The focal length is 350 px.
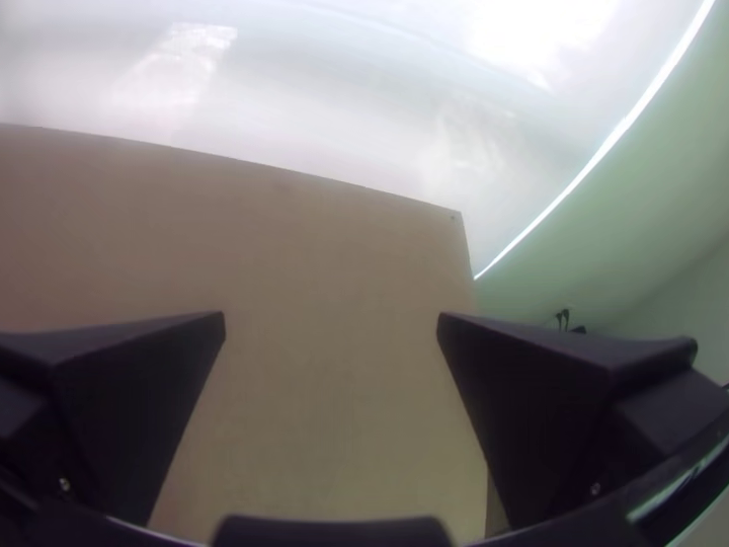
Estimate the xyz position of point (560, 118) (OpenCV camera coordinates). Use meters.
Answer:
(0.378, -0.277, 0.533)

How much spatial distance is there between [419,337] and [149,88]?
0.62 meters

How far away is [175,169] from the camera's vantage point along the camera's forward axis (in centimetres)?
44.3

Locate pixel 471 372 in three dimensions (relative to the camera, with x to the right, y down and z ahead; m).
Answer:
(0.029, 0.027, 0.090)

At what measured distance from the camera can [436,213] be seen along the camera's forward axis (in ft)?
1.86

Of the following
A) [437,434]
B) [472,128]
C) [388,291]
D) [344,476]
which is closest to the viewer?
[344,476]

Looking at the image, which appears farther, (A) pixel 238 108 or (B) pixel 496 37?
(A) pixel 238 108

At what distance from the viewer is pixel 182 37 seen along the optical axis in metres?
0.41

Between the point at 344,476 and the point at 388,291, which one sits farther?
the point at 388,291

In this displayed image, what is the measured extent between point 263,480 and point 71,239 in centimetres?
38.3

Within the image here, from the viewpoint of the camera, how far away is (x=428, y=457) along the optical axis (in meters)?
0.37

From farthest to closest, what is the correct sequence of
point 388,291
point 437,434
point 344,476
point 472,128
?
point 472,128, point 388,291, point 437,434, point 344,476

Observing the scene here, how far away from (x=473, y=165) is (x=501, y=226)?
23.2 cm

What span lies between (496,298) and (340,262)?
2.866 feet

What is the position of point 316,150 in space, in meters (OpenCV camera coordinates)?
(-0.090, -0.233, 0.627)

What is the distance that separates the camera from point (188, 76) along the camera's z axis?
471 millimetres

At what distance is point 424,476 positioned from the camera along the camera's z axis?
360 millimetres

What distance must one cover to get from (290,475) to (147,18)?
682 mm

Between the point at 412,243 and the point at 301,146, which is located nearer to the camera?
the point at 412,243

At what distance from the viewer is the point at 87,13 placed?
1.057ft

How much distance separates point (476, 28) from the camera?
41.0 centimetres

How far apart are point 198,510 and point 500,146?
73.4cm

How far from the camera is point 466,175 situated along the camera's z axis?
67.9 cm
